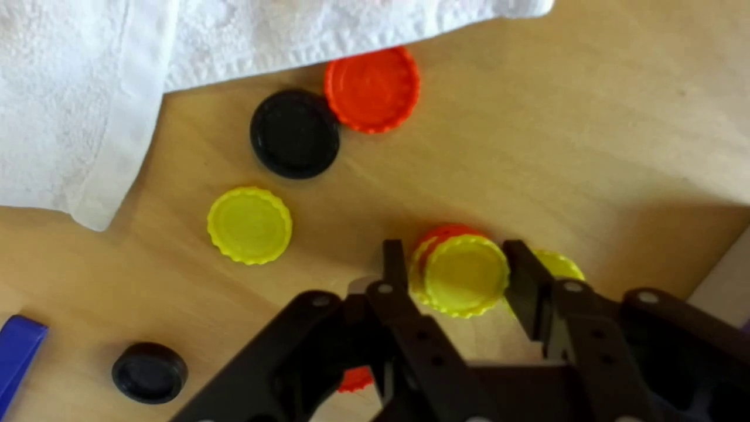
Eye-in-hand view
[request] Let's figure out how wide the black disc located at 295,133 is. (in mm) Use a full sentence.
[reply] The real width of the black disc located at 295,133 is roughly 31 millimetres.
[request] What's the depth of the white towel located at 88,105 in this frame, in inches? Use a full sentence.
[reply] The white towel located at 88,105 appears at a camera distance of 5.6 inches.
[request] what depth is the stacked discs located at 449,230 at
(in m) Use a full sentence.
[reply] Looking through the camera, the stacked discs located at 449,230 is about 0.163 metres away.
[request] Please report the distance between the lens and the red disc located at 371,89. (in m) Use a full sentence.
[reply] The depth of the red disc located at 371,89 is 0.144 metres.
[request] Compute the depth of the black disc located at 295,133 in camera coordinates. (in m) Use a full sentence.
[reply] Seen from the camera, the black disc located at 295,133 lies at a depth of 0.150 metres.
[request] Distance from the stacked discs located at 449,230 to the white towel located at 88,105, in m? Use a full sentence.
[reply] The distance separating the white towel located at 88,105 and the stacked discs located at 449,230 is roughly 0.131 metres.
